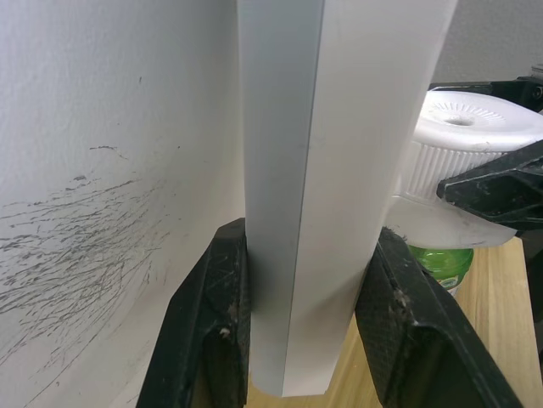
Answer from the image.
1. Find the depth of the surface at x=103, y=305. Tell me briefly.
The camera sees the surface at x=103, y=305 at a depth of 108 millimeters.
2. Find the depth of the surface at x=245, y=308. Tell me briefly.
The camera sees the surface at x=245, y=308 at a depth of 69 millimeters.
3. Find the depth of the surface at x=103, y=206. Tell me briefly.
The camera sees the surface at x=103, y=206 at a depth of 93 millimeters.
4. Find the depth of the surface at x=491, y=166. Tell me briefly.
The camera sees the surface at x=491, y=166 at a depth of 94 millimeters.
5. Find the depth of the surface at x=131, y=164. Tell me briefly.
The camera sees the surface at x=131, y=164 at a depth of 96 millimeters.
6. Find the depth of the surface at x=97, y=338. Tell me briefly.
The camera sees the surface at x=97, y=338 at a depth of 110 millimeters.
